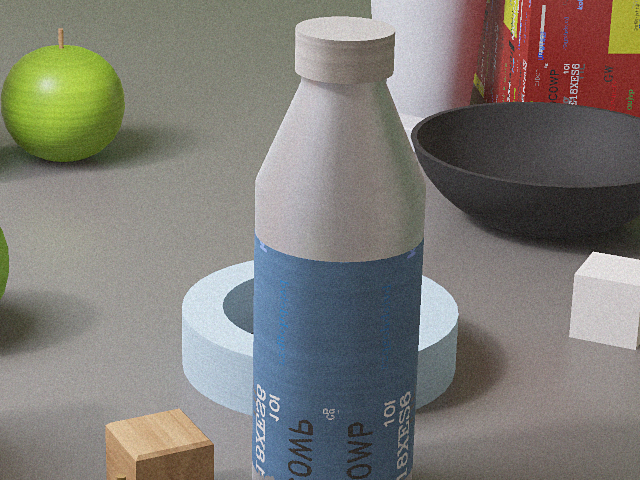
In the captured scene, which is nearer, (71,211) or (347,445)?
(347,445)

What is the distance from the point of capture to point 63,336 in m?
0.678

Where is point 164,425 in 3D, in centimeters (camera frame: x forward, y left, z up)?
(55.0, 5.1, -6.1)

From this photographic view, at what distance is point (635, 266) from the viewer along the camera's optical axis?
689 millimetres

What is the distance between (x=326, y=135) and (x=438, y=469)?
0.144m

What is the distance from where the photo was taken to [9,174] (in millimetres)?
861

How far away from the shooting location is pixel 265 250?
0.515 metres

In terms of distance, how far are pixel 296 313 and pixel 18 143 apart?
0.394 meters

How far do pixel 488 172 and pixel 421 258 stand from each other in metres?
0.335

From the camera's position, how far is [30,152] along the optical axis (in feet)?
2.858

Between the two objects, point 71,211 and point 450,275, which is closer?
point 450,275

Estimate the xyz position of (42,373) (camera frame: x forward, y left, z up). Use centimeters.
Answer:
(64.6, 10.7, -5.1)

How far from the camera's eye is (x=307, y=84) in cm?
50.3

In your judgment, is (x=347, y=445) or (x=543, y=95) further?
(x=543, y=95)

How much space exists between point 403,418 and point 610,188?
251 mm

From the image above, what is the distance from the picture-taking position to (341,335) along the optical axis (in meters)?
0.511

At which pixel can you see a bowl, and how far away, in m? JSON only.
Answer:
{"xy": [535, 157], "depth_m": 0.862}

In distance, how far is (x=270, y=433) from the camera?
0.534 metres
